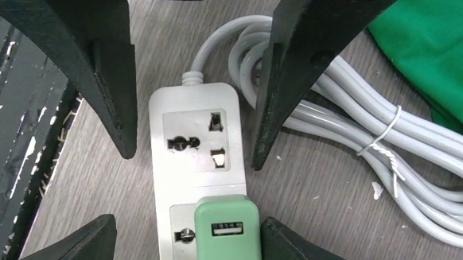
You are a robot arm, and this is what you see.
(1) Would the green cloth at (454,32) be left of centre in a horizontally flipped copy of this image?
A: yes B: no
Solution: A
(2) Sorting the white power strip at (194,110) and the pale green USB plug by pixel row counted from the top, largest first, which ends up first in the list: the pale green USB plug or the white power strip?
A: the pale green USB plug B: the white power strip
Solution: A
